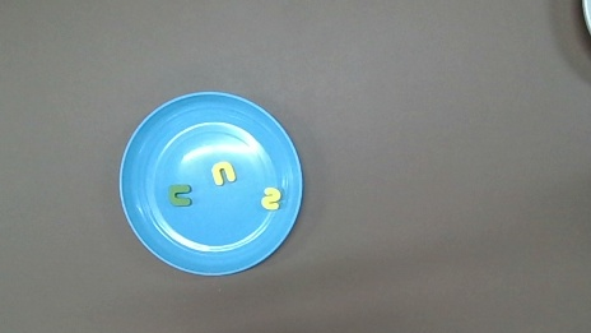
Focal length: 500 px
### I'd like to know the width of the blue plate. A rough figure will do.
about 0.20 m

